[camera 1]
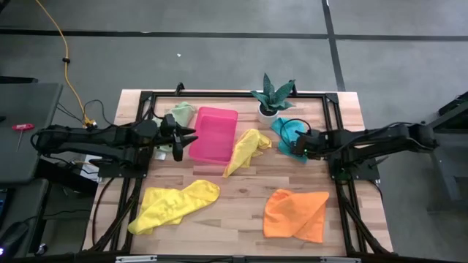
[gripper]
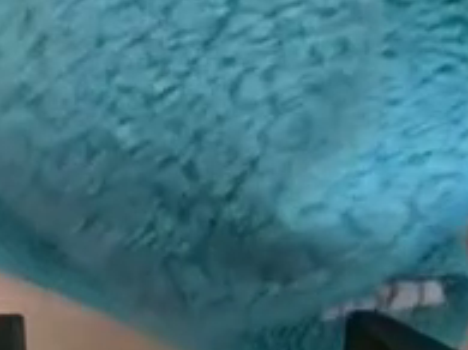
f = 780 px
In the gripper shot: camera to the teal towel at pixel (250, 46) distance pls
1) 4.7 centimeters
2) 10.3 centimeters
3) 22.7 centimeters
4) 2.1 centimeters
2) 10.3 centimeters
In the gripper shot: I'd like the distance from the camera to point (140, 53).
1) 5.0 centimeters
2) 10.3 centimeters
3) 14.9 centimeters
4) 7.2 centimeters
2) 10.3 centimeters
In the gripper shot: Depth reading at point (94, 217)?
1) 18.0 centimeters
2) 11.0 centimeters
2) 11.0 centimeters
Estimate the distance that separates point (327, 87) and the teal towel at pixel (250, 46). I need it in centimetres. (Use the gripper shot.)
1.1 centimeters
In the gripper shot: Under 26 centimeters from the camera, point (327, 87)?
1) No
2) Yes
2) Yes
